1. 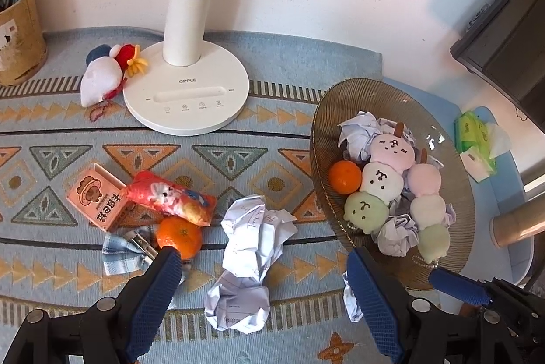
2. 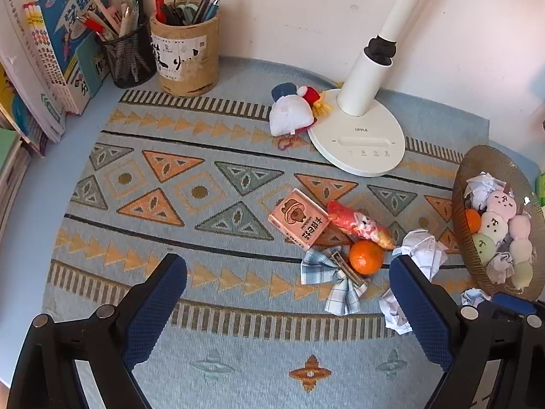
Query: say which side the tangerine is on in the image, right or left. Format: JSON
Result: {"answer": "right"}
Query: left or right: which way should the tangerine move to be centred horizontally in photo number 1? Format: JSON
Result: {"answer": "right"}
